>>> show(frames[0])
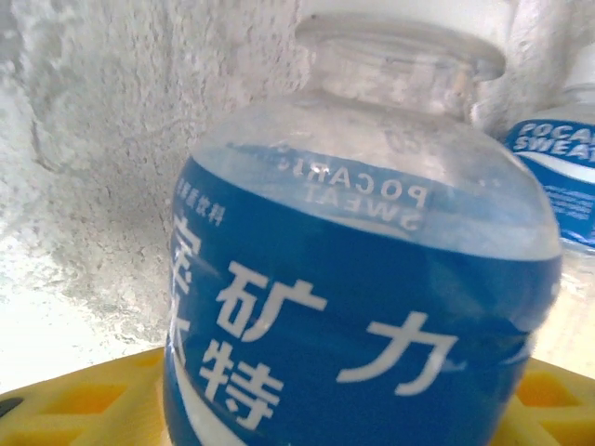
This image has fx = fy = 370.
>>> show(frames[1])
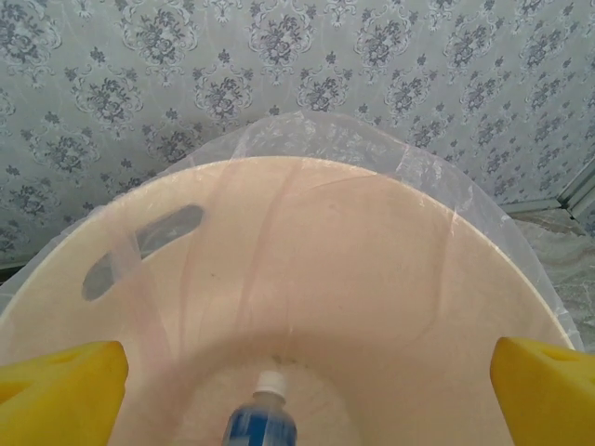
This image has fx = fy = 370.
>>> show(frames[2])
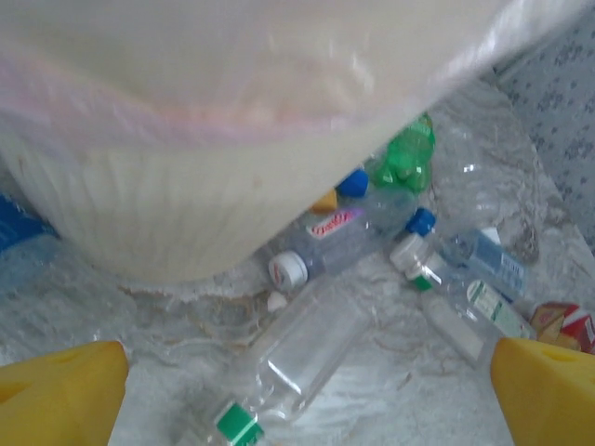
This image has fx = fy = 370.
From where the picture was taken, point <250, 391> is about 252 mm away.
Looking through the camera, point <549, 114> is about 731 mm away.
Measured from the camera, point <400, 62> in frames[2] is 80 mm away.
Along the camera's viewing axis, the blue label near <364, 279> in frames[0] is 55 mm out.
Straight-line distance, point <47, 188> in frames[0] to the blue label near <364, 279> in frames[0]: 95 mm.
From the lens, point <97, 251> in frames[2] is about 236 mm away.
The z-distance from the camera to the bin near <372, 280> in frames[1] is 295 mm.
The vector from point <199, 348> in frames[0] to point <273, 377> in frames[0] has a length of 14 mm.
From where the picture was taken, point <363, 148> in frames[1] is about 236 mm away.
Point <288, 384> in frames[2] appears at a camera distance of 263 mm.
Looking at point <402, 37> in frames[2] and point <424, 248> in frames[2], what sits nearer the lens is point <402, 37> in frames[2].
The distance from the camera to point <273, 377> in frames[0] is 54 mm.
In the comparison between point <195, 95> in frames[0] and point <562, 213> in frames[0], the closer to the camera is point <195, 95> in frames[0].
